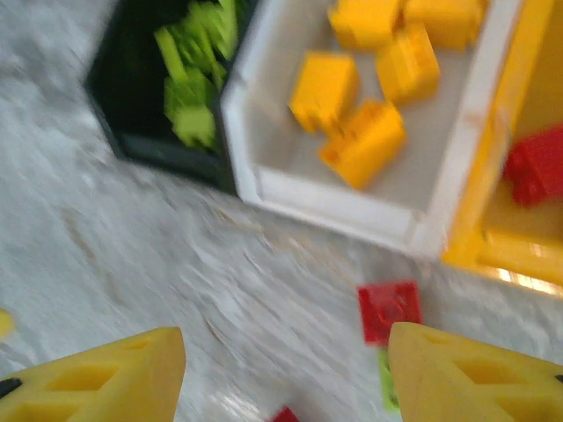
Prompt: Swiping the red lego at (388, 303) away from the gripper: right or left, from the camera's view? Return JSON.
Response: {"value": "right"}

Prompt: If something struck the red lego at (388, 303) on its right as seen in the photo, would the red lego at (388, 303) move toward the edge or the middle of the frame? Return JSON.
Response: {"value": "the middle"}

